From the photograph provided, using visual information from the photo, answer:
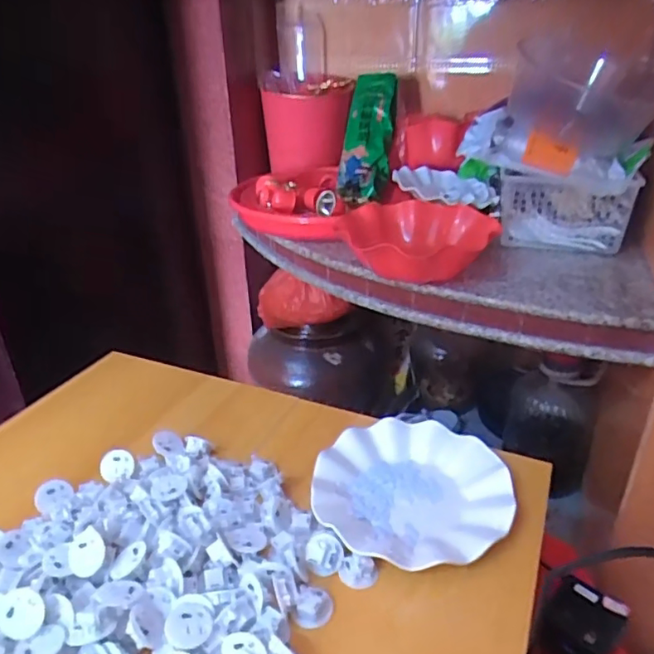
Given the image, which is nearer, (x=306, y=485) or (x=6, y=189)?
(x=306, y=485)

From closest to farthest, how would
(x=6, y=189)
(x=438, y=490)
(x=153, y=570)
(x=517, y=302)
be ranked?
(x=153, y=570), (x=438, y=490), (x=517, y=302), (x=6, y=189)

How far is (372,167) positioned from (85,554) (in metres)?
0.78

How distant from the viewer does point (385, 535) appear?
0.50 metres

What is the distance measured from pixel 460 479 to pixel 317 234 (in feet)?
1.59

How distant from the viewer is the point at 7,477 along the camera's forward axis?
58.9 centimetres

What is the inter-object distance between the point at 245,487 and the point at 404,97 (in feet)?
2.77

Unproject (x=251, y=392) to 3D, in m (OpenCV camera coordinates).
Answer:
(-0.096, 0.083, 0.711)

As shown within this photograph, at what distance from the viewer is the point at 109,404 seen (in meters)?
0.69

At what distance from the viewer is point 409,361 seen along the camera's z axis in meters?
1.42

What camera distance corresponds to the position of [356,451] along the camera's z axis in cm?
58.2

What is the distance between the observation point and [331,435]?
64.1cm

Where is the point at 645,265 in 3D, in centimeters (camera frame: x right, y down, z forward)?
(45.4, -8.7, 79.4)

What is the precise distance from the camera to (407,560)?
1.488 ft

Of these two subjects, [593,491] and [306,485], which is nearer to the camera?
[306,485]

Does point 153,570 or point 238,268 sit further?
point 238,268

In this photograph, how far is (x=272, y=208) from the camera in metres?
0.94

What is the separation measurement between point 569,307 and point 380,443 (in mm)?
308

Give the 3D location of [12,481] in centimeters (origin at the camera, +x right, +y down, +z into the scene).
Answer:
(-33.1, 16.2, 58.8)

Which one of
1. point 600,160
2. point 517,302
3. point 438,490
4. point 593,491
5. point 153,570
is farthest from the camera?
point 593,491

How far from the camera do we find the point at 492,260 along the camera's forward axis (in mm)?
878

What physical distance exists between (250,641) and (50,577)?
17.1 cm

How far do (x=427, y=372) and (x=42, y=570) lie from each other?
3.388 feet
